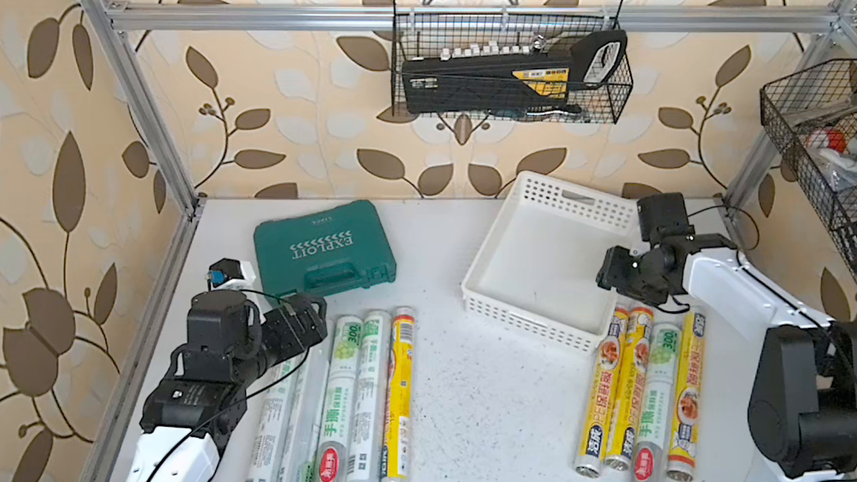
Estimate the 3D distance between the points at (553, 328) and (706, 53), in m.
0.546
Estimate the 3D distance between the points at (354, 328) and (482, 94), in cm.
43.9
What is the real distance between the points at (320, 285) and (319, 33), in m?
0.442
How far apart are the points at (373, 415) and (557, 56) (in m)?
0.598
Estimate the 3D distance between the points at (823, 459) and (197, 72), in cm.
105.9
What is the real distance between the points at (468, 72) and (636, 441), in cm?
60.2
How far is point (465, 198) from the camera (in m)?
1.261
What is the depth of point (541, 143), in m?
1.147
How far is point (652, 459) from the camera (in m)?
0.833
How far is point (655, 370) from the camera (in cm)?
93.0
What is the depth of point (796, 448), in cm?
50.7
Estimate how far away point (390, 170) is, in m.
1.207
